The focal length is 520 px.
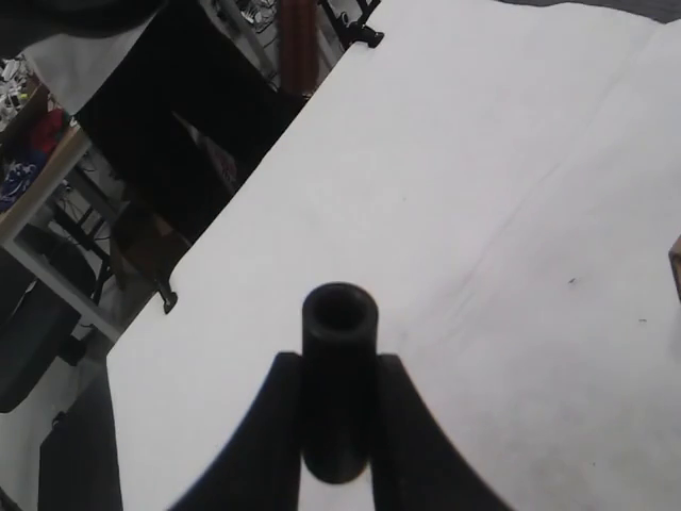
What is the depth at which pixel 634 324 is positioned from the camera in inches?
11.17

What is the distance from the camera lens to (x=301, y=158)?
0.61m

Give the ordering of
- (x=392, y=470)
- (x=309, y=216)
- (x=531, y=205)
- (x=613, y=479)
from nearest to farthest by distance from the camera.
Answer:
(x=392, y=470) → (x=613, y=479) → (x=531, y=205) → (x=309, y=216)

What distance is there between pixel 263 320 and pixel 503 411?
0.806 feet

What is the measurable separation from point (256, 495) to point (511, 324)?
0.915ft

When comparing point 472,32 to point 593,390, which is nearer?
point 593,390

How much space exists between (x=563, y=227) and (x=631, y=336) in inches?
3.43

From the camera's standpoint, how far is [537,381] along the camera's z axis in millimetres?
296

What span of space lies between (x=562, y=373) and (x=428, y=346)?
0.293ft

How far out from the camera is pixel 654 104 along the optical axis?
36.0 centimetres

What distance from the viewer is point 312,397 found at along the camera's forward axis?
10.6cm

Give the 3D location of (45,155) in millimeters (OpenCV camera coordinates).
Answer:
(-627, -160, 1105)

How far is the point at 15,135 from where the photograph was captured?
1.12 metres

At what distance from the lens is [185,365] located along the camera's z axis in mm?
510

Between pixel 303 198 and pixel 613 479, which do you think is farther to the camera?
pixel 303 198

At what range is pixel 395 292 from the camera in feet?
1.32

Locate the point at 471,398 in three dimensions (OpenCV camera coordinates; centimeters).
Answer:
(7.5, 9.8, 31.2)

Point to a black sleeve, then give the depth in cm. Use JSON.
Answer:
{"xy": [338, 320], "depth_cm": 10.9}
